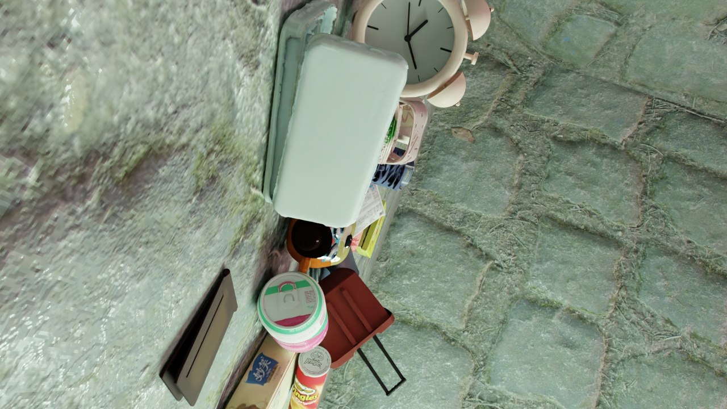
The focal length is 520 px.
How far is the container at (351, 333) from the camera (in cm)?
91.2
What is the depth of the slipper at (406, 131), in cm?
74.8
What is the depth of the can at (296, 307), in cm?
73.2
